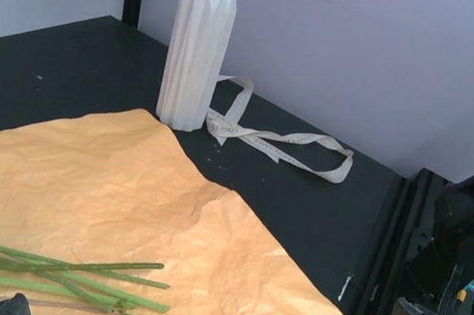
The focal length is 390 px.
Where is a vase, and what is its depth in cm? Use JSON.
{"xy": [206, 8], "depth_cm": 49.0}
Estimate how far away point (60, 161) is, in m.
0.494
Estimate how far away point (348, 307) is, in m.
0.454
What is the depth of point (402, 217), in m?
0.610
